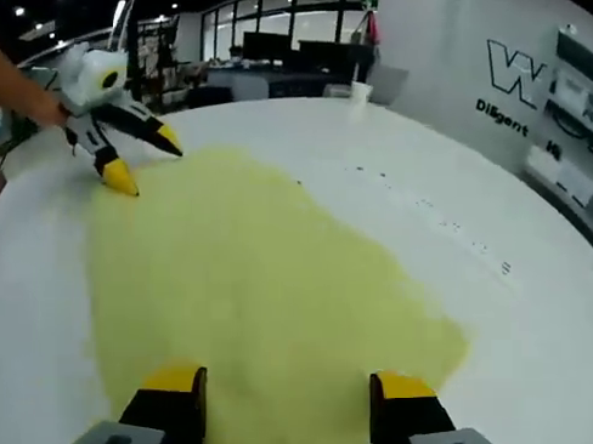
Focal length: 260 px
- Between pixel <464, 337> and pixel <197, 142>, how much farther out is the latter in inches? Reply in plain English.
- Looks like 9 inches.
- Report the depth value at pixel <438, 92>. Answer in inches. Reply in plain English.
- Looks like 74 inches.
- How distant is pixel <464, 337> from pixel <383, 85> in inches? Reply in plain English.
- My estimate is 91 inches.
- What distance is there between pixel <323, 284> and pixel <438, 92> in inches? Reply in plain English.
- 98 inches
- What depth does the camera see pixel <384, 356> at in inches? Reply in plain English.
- The camera is 5 inches from pixel <384, 356>.
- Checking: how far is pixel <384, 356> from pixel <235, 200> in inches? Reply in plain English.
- The distance is about 7 inches.
